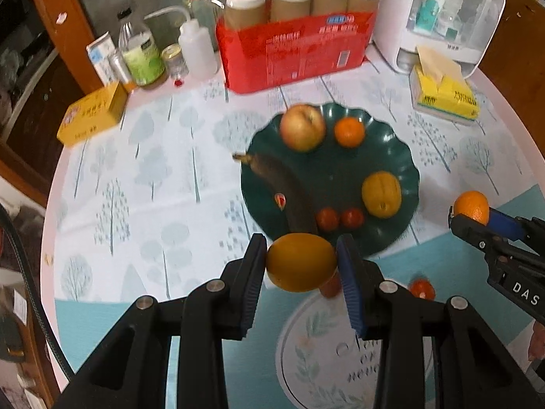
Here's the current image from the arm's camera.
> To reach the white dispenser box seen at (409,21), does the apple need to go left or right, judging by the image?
Right.
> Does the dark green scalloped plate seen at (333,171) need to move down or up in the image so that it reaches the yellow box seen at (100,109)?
Up.
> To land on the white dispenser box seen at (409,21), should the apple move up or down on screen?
Up.
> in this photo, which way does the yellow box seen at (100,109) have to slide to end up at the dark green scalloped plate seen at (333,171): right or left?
Right.
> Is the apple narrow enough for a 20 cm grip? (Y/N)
Y.
